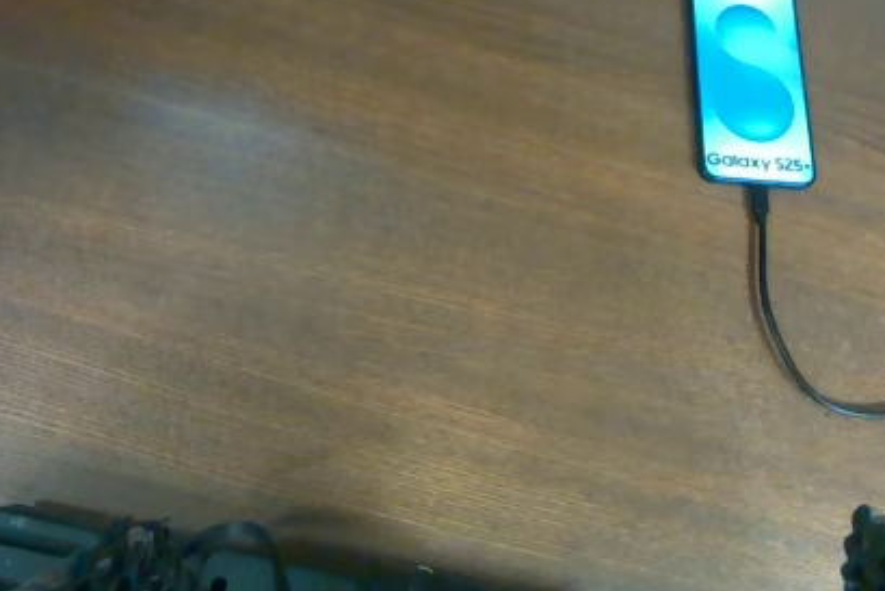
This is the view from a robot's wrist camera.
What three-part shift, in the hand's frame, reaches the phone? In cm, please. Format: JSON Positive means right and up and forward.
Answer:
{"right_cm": 14.7, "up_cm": 1.9, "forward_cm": 41.4}
